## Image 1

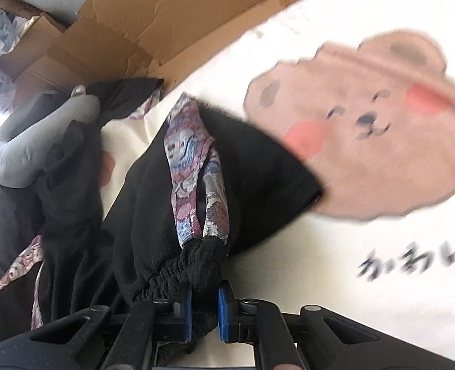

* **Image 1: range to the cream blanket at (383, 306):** 0.142 metres.
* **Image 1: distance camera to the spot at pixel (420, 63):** 0.177 metres.
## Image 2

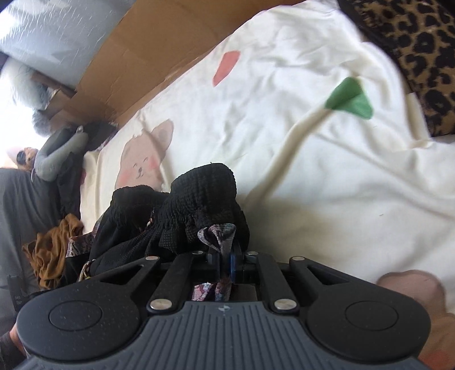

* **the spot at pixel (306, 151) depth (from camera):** 0.177 metres.
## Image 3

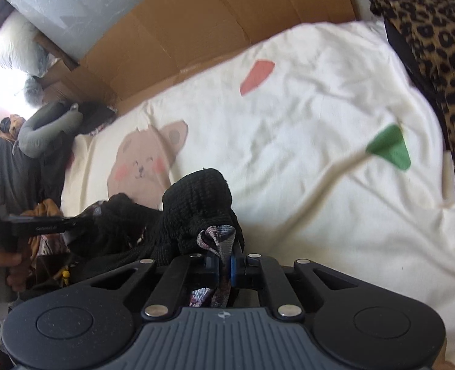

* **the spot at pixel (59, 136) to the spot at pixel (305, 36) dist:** 0.676 metres.
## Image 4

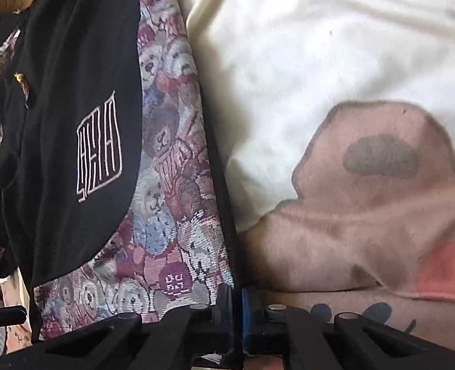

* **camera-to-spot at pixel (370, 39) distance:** 0.143 metres.
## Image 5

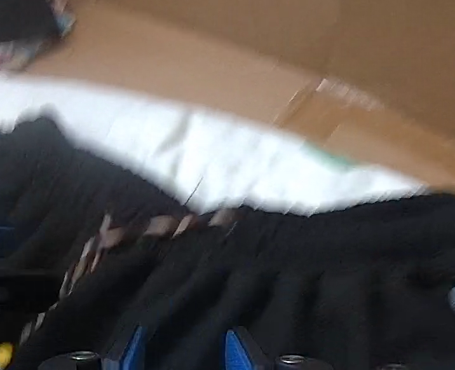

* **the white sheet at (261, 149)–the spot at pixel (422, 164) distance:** 0.111 metres.
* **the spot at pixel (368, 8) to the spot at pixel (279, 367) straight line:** 0.286 metres.
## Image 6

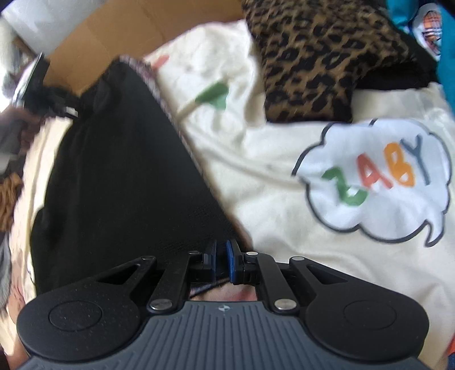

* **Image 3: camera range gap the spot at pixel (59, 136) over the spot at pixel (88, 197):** 0.088 metres.
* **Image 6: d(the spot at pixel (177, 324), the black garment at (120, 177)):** 0.241 metres.
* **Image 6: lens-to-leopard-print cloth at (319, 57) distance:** 0.175 metres.
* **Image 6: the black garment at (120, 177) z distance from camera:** 0.247 metres.
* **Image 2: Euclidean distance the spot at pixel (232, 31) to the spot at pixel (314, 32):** 0.229 metres.
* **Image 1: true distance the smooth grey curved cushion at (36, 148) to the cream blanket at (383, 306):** 0.496 metres.
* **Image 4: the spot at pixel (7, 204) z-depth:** 0.363 metres.
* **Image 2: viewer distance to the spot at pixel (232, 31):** 0.352 metres.
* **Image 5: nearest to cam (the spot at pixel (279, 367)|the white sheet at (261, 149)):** The spot at pixel (279, 367).
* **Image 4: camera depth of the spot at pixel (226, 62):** 0.204 metres.
